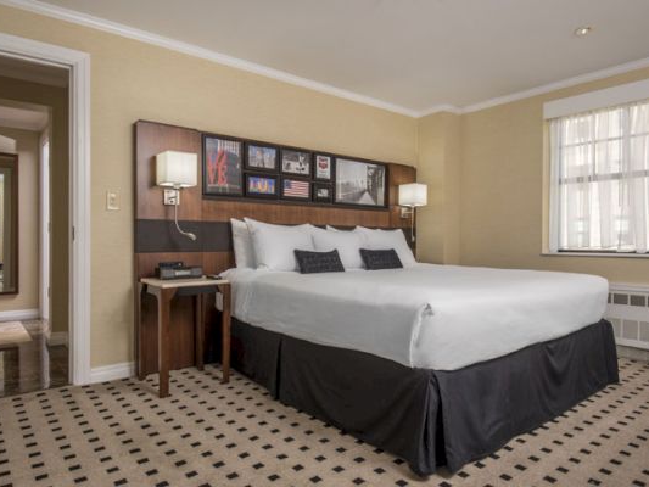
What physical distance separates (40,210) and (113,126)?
310 centimetres

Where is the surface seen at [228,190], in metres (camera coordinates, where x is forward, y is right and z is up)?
(3.79, -0.85, 0.47)

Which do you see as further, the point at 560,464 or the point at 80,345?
the point at 80,345

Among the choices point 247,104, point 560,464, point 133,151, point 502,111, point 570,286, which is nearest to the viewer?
point 560,464

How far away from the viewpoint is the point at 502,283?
8.73 ft

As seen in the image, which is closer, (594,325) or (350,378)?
(350,378)

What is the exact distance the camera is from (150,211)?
3.37 metres

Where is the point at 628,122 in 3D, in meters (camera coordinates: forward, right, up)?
(3.95, 2.84, 1.13)

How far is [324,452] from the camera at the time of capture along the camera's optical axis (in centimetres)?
211

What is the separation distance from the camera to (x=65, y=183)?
4359mm

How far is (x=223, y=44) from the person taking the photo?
3.60m

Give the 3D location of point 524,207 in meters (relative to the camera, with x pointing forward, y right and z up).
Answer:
(4.71, 2.22, 0.40)

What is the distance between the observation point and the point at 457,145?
533cm

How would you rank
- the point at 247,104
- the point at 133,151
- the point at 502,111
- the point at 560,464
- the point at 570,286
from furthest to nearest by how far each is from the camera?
1. the point at 502,111
2. the point at 247,104
3. the point at 133,151
4. the point at 570,286
5. the point at 560,464

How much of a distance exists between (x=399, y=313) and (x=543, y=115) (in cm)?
363

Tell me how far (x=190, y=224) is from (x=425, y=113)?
11.0 feet

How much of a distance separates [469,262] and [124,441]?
4.22m

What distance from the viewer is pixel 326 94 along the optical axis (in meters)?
4.61

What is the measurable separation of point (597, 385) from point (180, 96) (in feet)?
12.7

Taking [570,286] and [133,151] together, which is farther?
[133,151]

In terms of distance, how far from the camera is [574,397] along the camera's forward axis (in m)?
2.70

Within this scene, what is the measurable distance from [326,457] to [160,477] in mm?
751

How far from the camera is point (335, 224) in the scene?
4.55m
